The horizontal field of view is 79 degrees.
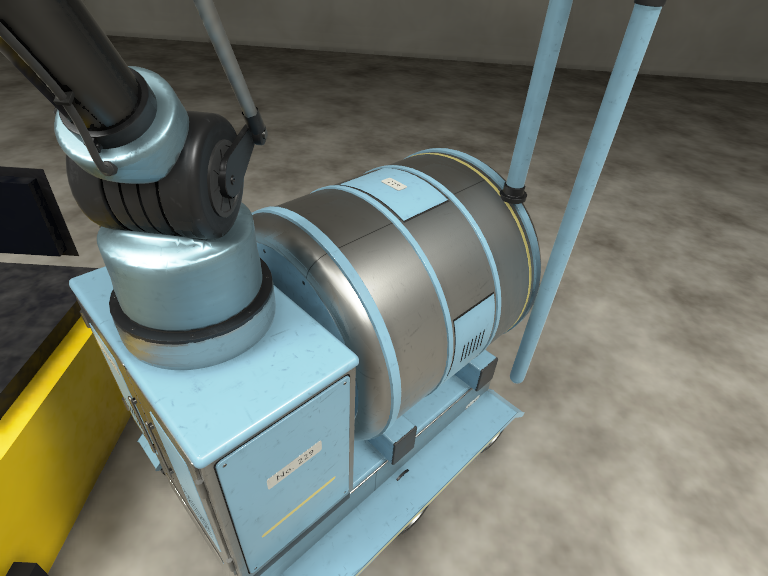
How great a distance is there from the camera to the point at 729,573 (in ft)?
3.281

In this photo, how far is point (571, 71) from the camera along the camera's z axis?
4409mm

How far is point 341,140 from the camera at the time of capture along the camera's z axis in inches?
107.89

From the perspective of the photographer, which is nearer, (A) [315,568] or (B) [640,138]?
(A) [315,568]

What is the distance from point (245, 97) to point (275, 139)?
234.9 centimetres

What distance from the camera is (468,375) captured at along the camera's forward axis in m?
1.026

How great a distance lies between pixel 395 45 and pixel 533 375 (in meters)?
3.934

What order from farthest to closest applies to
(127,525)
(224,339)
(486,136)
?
(486,136) > (127,525) > (224,339)

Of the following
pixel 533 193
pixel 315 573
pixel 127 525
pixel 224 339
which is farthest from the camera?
pixel 533 193

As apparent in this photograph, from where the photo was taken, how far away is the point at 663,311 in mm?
1683

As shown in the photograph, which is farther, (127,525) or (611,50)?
(611,50)

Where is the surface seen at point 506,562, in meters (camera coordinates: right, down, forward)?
(0.258, 0.579, 0.989)

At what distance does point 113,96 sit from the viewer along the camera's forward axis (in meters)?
0.371

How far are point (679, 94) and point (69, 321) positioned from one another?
15.466ft

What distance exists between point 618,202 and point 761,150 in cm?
154.7

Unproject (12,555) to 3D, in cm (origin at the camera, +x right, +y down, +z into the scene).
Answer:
(-65.2, 46.9, 82.3)

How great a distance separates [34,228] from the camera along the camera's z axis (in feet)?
3.536

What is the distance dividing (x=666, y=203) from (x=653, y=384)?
1.343 metres

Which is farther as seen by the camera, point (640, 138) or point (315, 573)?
point (640, 138)

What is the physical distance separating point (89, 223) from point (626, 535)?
2092 millimetres

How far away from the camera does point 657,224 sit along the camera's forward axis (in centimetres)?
218.5

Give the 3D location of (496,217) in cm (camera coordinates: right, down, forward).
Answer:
(19.8, -12.4, 82.5)

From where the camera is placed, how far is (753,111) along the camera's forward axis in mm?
3746
